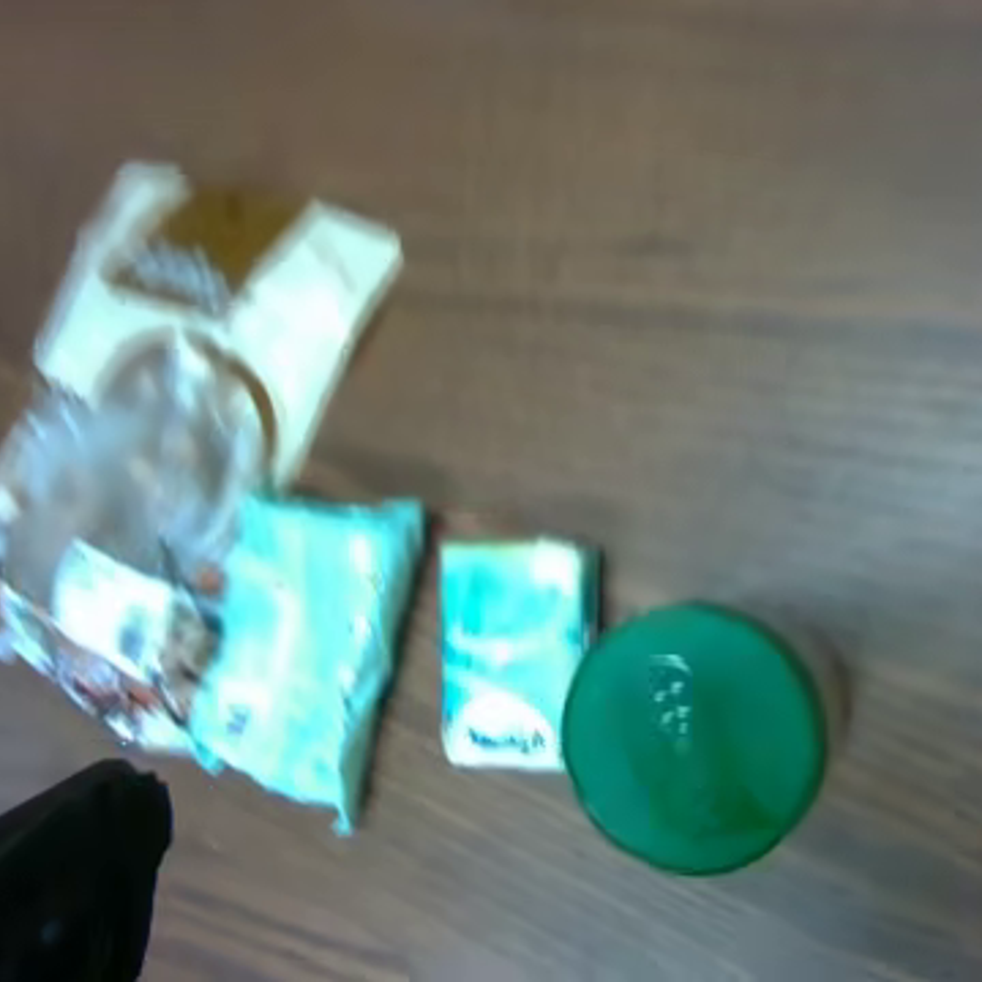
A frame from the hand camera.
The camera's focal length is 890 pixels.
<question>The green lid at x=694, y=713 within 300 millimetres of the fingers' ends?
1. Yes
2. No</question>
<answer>1</answer>
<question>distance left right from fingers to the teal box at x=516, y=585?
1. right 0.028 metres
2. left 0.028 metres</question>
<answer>2</answer>
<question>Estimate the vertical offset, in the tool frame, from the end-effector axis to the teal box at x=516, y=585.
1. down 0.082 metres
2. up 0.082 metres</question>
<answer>1</answer>
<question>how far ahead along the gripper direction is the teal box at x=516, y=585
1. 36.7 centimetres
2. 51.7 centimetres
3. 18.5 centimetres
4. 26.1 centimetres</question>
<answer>3</answer>
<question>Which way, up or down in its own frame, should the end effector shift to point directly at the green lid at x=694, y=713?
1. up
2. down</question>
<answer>2</answer>
